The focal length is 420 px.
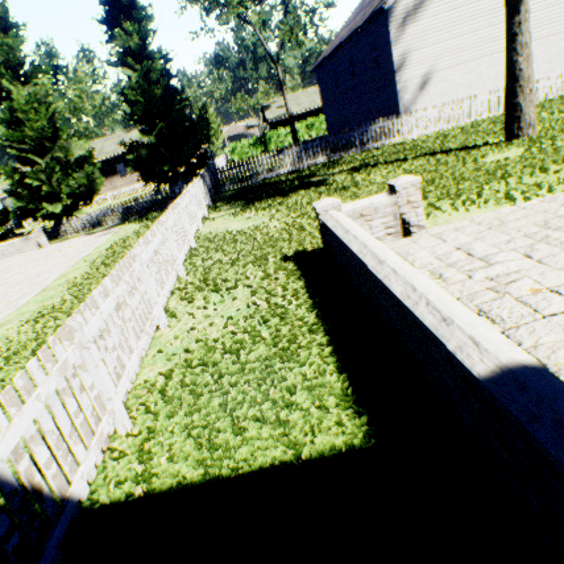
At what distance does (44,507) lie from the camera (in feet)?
8.96

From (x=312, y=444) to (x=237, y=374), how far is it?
1.55 m

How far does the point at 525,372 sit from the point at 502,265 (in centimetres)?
377

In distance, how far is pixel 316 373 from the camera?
446 centimetres

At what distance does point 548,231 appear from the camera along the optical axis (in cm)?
659

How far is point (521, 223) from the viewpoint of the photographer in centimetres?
716

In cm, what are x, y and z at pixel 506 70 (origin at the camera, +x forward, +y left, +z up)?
(1345, -634, 603)

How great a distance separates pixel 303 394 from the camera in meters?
4.11

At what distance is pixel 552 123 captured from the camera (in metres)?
14.9

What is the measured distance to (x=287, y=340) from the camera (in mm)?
5338

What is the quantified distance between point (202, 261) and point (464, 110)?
18762mm

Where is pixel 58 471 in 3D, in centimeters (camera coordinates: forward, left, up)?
(301, 174, -147)

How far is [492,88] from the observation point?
22.9 meters

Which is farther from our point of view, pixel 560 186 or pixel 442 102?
pixel 442 102

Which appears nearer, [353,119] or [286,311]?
[286,311]

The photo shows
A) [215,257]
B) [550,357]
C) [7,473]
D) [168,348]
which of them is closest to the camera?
[7,473]

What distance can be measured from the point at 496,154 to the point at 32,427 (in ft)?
44.5

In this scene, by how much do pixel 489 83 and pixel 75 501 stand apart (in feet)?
83.9

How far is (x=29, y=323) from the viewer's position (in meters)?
8.87

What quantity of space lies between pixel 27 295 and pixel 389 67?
20148mm

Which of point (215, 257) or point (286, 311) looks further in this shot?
point (215, 257)

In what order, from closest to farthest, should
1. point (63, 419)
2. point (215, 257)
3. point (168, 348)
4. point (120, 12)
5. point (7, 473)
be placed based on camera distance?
point (7, 473)
point (63, 419)
point (168, 348)
point (215, 257)
point (120, 12)

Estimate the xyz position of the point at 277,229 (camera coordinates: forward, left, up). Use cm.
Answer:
(1102, 19, 130)
